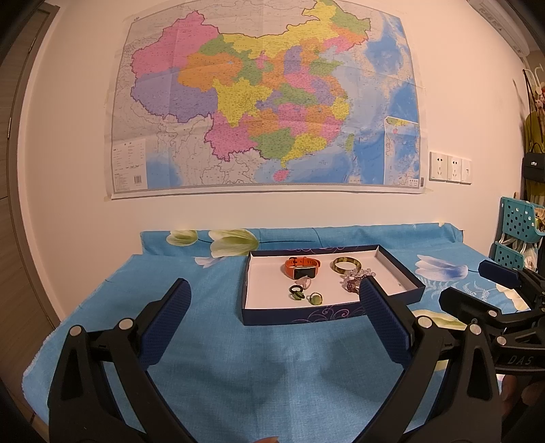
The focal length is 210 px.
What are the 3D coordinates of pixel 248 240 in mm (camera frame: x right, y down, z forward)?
(-62, 51, 509)

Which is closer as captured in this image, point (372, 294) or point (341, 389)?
point (372, 294)

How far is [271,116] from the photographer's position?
1.481ft

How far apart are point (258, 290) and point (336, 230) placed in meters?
0.266

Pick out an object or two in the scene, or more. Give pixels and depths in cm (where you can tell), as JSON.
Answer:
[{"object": "shallow dark blue tray", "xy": [300, 314], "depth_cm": 26.2}, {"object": "teal plastic basket rack", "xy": [518, 235]}, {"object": "orange watch band", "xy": [302, 266]}, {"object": "green stone ring", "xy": [316, 299]}, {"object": "large map", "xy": [266, 102], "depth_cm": 44.1}, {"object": "gold-green bangle", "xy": [346, 265]}]

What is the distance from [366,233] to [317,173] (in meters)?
0.202

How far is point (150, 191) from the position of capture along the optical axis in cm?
49.1

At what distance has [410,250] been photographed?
0.454 metres

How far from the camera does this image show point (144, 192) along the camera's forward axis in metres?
0.491

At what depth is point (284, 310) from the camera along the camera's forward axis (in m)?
0.258

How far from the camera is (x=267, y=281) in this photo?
1.222 feet

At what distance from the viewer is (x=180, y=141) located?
46.1cm

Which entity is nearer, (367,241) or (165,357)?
(165,357)

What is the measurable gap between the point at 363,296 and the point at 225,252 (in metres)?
0.442

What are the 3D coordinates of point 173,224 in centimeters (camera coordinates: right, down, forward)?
(-27.0, 1.2, 51.5)

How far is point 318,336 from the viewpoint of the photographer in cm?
24.1

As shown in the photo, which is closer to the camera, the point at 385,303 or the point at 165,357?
the point at 385,303

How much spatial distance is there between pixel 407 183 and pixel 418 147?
0.116 meters
